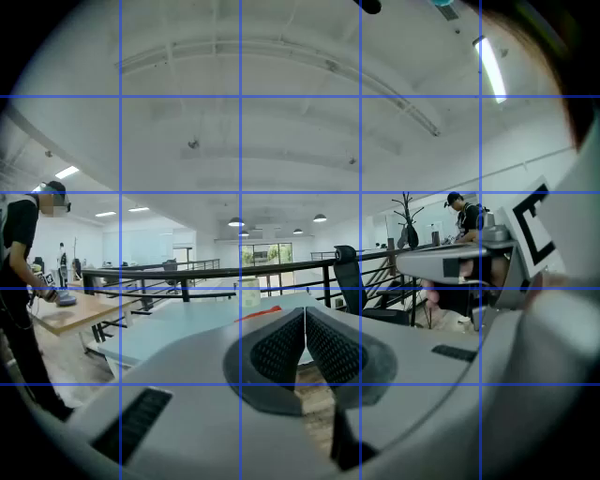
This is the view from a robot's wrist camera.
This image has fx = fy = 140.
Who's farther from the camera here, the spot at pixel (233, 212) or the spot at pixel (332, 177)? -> The spot at pixel (233, 212).
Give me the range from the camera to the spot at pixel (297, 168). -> 3.97 m.
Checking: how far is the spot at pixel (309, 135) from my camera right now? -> 2.86 m.
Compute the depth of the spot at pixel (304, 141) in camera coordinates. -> 3.01 m.
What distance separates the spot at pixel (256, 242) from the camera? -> 6.29 m.
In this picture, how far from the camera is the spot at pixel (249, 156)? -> 3.25 m.
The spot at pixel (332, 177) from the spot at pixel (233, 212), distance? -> 4.26 m.
